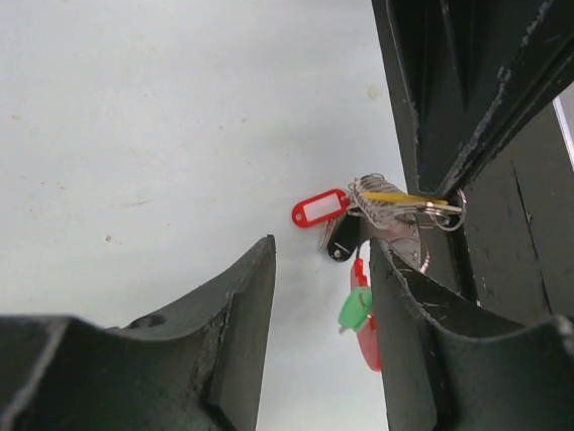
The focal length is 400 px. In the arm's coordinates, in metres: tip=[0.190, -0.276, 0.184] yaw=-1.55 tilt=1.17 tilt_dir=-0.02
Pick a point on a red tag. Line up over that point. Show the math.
Red tag: at (330, 203)
Where the gripper would land: (306, 274)
Offset right in the image ≈ 0.019 m
Offset up in the image ≈ 0.057 m
Image right, in the arm's axes = (cos(yaw), sin(yaw)) = (cos(-1.55), sin(-1.55)) = (0.021, -1.000)
Image up, in the arm's axes = (-sin(yaw), cos(yaw)) = (1.000, 0.021)
Move = offset right * image right + offset up * image up = 0.019 * (0.021, -1.000) + 0.057 * (1.000, 0.021) = (0.057, -0.018) m
New position = tip + move = (0.190, -0.276) + (0.057, -0.018) = (0.247, -0.294) m
Distance to move = sqrt(0.057^2 + (-0.018)^2) = 0.060 m
Lined up before the move (within 0.02 m)? 0.060 >= 0.02, so no
